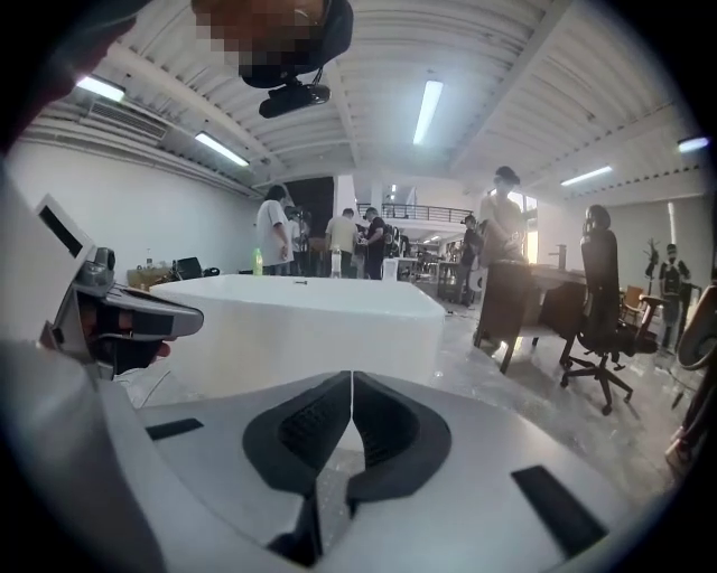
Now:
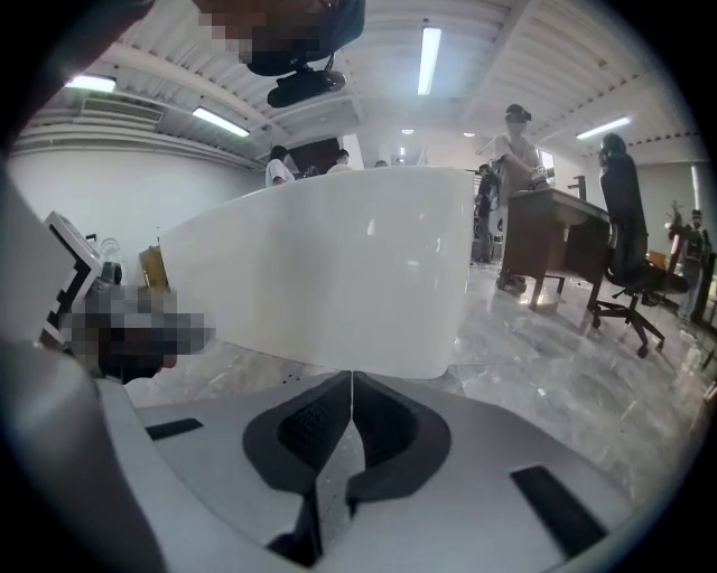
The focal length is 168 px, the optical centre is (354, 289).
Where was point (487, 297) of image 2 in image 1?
[461, 358]
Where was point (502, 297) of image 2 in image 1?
[476, 357]
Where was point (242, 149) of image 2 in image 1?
[240, 176]
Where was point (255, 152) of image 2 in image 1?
[253, 181]
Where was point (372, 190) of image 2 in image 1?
[349, 332]
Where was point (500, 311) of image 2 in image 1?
[471, 377]
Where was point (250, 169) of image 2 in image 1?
[246, 195]
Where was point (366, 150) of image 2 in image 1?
[360, 192]
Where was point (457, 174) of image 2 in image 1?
[427, 322]
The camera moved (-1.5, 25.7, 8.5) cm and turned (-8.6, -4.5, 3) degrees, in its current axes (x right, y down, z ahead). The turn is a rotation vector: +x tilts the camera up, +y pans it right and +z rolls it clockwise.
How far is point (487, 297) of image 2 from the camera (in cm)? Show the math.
In image 1: (461, 358)
Lens distortion: too large to triangulate
Estimated depth ~ 99.9 cm
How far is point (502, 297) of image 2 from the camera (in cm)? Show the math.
In image 1: (476, 357)
Lens distortion: too large to triangulate
Estimated depth ~ 97.4 cm
